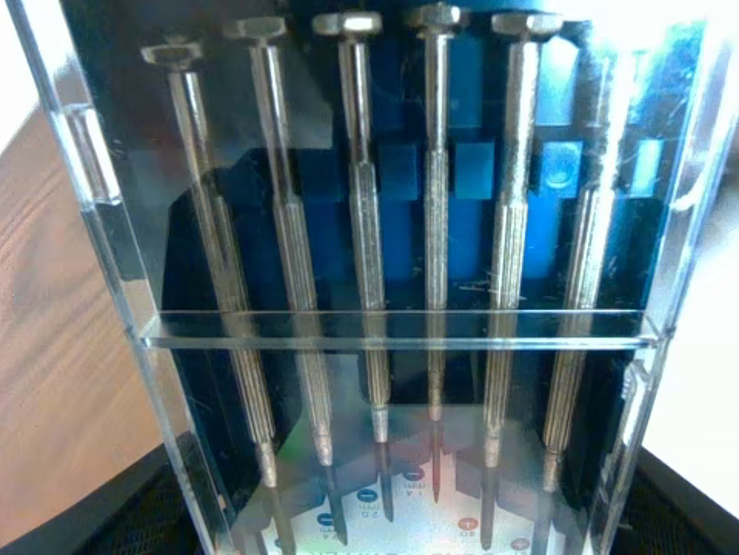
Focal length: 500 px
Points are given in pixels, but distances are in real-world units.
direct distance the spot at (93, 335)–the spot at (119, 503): 38.6cm
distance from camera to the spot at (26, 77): 39.2cm
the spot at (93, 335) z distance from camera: 40.7cm
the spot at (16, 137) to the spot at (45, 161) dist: 3.4cm
